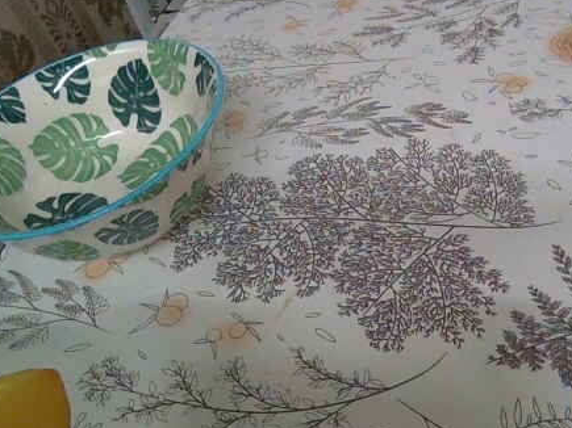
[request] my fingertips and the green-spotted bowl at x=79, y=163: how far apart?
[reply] 7.9 inches
